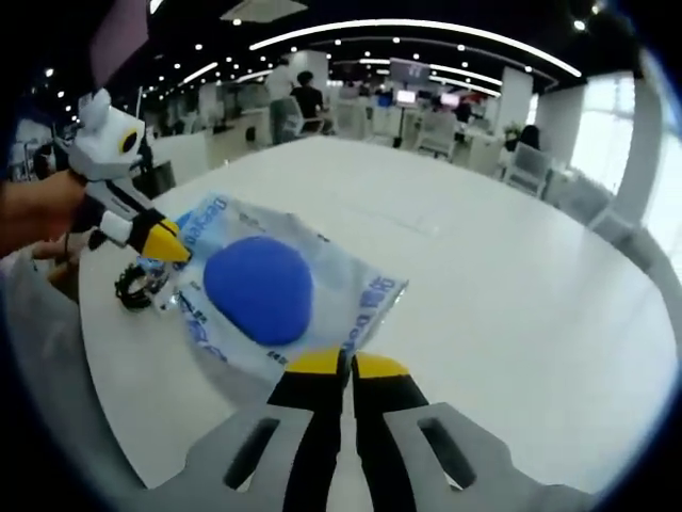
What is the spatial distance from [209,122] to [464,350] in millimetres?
5812

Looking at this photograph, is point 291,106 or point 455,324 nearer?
point 455,324

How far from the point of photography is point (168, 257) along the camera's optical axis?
160 mm

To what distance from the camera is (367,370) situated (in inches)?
3.37

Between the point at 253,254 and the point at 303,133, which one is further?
the point at 303,133

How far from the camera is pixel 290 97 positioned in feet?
8.05

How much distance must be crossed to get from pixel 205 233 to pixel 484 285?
14.86 inches

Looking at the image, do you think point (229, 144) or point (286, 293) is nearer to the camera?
point (286, 293)

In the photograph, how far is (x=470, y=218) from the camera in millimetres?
470

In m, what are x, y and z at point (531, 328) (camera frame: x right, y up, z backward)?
(0.272, -0.112, -0.235)

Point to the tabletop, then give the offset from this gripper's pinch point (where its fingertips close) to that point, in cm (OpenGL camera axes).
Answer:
[512, 267], offset (29.8, 2.6, -21.1)

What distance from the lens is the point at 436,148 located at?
104.44 inches

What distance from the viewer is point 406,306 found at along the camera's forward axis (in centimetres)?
27.4

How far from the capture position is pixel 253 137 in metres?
4.25

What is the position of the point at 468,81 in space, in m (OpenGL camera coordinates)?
(2.855, 3.962, -3.566)

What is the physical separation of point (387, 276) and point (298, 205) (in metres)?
0.36

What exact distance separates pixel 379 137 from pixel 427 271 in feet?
11.07

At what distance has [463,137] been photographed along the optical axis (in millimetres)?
2446
